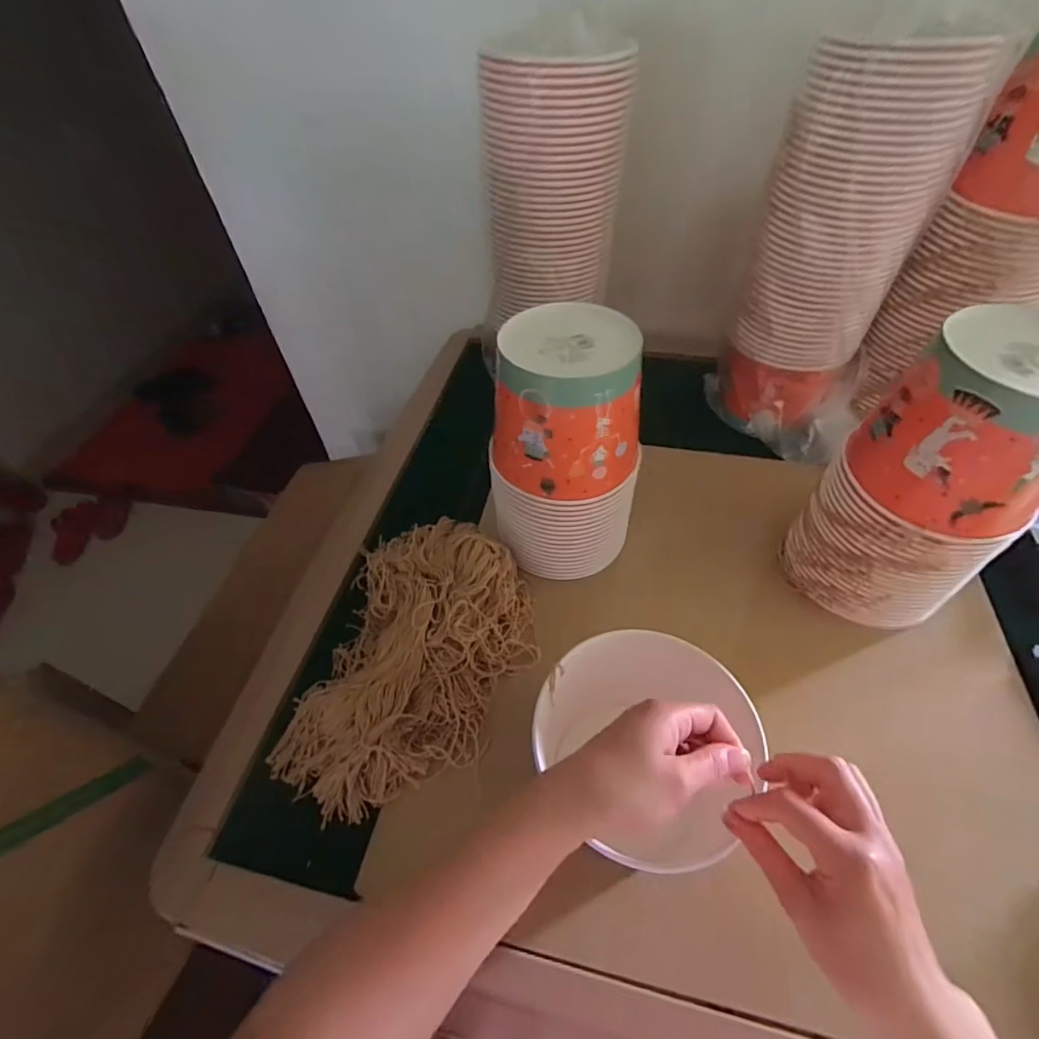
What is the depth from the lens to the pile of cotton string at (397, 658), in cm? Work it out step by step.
Edges: (474, 524), (328, 822)
True span across the line of sight ≈ 34.8 cm
Apparent span = √((474 - 328)² + (822 - 524)²) = 332 px
Focal length ≈ 500 px
Depth = focal length · true span / apparent span = 500 · 34.8 / 332 = 52.4 cm
